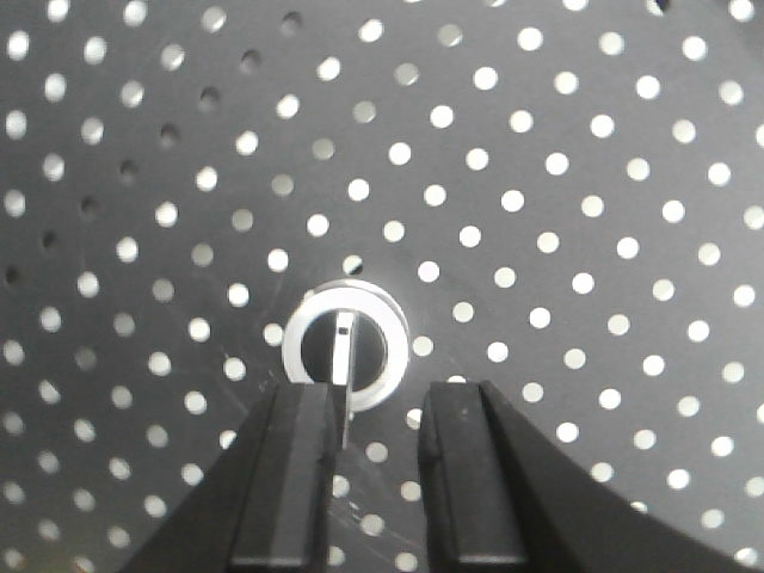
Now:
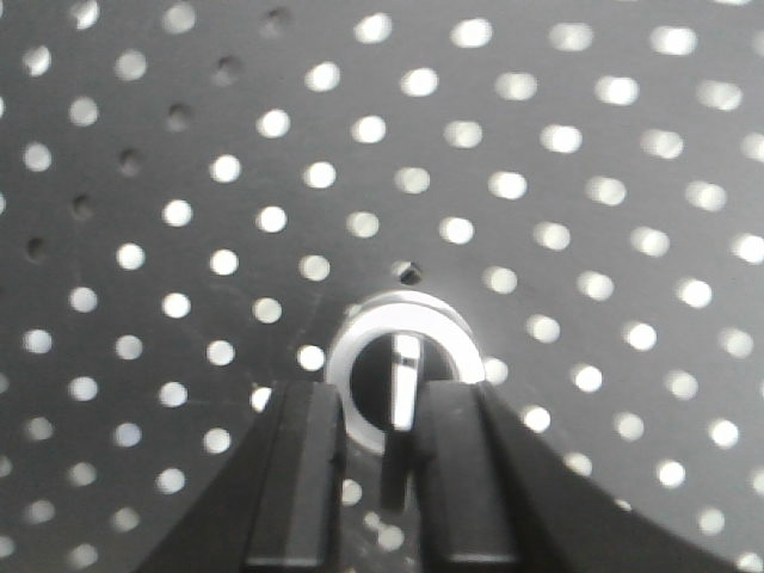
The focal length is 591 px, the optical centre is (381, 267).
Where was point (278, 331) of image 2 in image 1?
[246, 311]
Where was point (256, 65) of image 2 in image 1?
[232, 96]
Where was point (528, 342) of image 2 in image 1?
[448, 321]
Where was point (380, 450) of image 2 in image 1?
hidden
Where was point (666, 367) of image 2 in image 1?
[560, 343]
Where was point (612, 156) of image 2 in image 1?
[514, 173]
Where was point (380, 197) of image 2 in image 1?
[330, 203]
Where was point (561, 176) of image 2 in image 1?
[474, 188]
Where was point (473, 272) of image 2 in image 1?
[404, 264]
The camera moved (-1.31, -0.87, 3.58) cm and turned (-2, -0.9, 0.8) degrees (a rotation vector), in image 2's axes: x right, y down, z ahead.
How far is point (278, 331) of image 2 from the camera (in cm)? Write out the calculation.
In image 1: (246, 311)
Lens distortion: small
Without the rotation = (246, 311) rotated by (2, 0.9, -0.8) degrees = (256, 292)
Shift in y = 292 - 331 = -39 px
Pixels from centre = 292 - 267 = 25 px
Depth = (focal length * move down - pixels from centre * move ahead) / shift = (591 * (-0.87) - 25 * 3.58) / (-39) = (-514.17 - 89.5) / (-39) = -603.67 / (-39) = 15.5 cm
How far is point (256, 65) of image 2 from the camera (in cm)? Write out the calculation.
In image 1: (232, 96)
Lens distortion: small
Without the rotation = (232, 96) rotated by (2, 0.9, -0.8) degrees = (238, 76)
Shift in x = 238 - 256 = -18 px
Pixels from centre = 238 - 381 = -143 px
Depth = (focal length * move right - pixels from centre * move ahead) / shift = (591 * (-1.31) - (-143) * 3.58) / (-18) = (-774.21 - (-511.94)) / (-18) = -262.27 / (-18) = 14.6 cm
